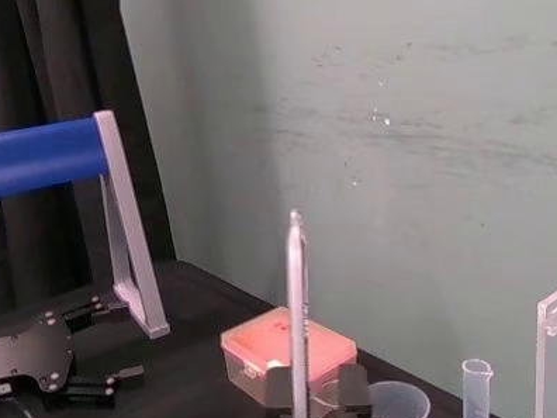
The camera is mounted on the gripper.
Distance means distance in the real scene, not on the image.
[request] Say how far the spot at pixel (41,286) is from the spot at pixel (225,172). Round it. Reply in plain English.
[reply] I'd say 18 inches.
[request] Say how far the spot at pixel (234,237) is from the spot at pixel (545,214). Round it. Reply in plain English.
[reply] I'd say 31 inches.
[request] Say how far the spot at pixel (235,294) is from the spot at pixel (556,285). Round it. Reply in plain English.
[reply] I'd say 17 inches.
